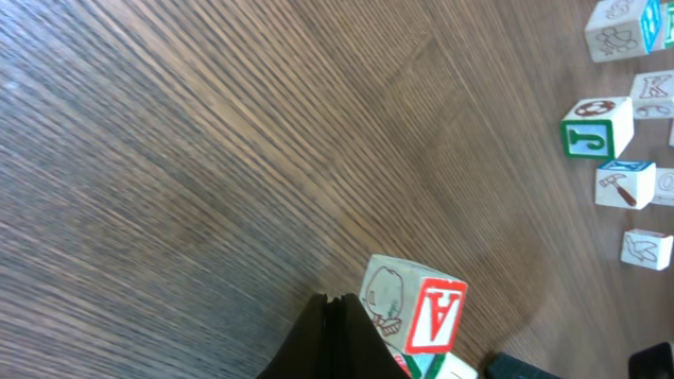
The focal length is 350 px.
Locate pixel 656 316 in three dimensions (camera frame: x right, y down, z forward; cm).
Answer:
(41.7, 16.6, 44.4)

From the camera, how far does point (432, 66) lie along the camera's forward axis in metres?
0.15

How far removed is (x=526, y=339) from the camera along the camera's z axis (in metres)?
0.24

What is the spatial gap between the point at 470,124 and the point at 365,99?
69 millimetres

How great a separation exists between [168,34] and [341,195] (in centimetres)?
7.8

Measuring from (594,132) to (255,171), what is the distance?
0.716 ft

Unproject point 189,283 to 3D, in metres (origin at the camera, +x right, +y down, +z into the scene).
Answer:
(-0.046, 0.029, 0.107)

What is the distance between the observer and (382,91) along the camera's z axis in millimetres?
141

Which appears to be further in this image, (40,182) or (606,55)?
(606,55)

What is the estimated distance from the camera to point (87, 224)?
9.0 centimetres

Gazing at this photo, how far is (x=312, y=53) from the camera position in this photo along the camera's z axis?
12.1cm

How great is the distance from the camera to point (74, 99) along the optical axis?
3.37 inches

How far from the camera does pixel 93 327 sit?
94mm

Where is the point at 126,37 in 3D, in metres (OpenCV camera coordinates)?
(-0.056, -0.040, 0.090)

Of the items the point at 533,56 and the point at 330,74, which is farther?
the point at 533,56

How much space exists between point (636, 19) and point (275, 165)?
0.798ft

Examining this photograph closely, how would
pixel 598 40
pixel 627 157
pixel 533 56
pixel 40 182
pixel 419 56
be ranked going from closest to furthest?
pixel 40 182 < pixel 419 56 < pixel 533 56 < pixel 598 40 < pixel 627 157

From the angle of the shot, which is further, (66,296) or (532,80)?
(532,80)

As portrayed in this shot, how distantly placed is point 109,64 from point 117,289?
0.06 metres

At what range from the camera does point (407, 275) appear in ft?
0.43

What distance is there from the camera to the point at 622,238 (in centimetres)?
33.0

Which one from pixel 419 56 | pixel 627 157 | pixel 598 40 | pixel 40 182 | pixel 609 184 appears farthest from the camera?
pixel 627 157

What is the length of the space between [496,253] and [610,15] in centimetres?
17.4
